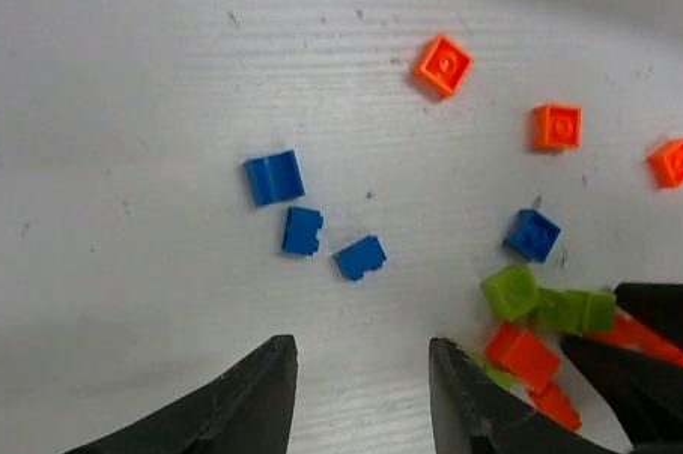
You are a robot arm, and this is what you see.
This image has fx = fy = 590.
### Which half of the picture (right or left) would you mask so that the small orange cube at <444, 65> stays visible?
left

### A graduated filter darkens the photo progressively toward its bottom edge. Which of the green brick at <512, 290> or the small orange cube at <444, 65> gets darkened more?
the green brick

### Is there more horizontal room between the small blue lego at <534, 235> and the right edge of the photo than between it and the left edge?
no

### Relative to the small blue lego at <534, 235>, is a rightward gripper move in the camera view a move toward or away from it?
toward

